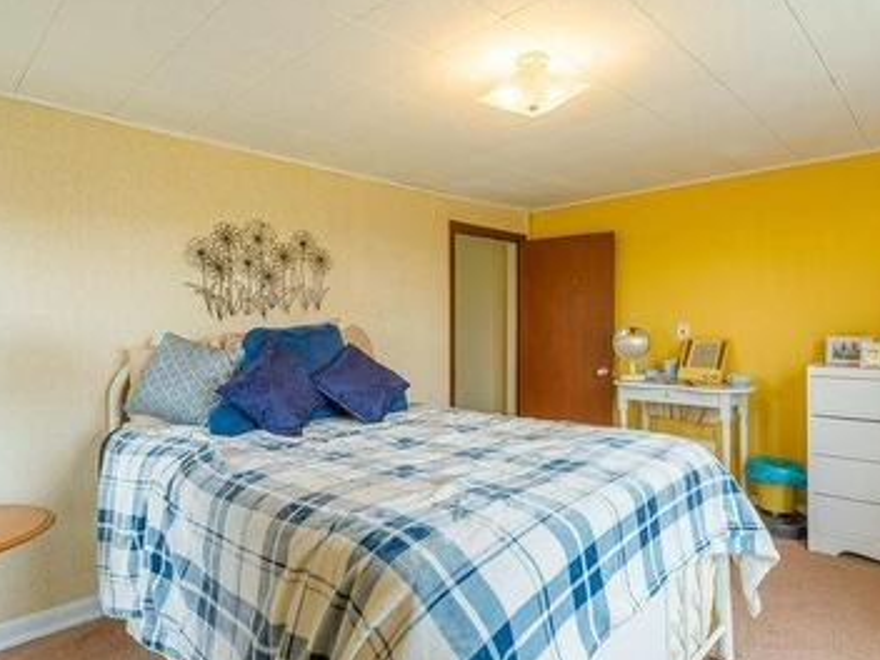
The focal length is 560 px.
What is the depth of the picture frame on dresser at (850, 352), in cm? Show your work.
Edges: (824, 338), (870, 340)
True size ~ 25.9 cm
Size in pixels = sqrt((870 - 824)**2 + (340 - 338)**2) = 46 px
Depth = focal length * true size / size in pixels = 560 * 25.9 / 46 = 315.3 cm
